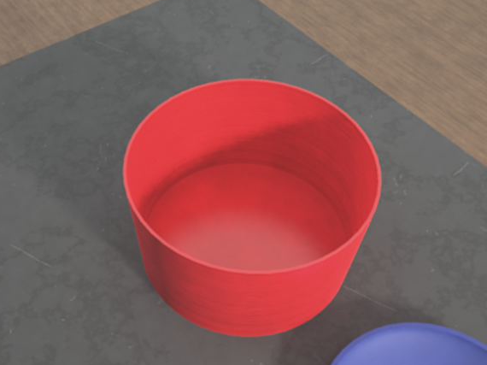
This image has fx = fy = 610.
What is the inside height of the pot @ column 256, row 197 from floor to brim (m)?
0.104 m
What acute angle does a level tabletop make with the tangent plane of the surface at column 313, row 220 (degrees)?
0°
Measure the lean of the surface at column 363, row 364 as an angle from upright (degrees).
61°
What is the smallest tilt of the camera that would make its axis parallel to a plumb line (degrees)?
40°
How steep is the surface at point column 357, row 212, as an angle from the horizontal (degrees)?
87°
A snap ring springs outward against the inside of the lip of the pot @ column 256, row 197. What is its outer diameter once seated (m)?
0.196 m
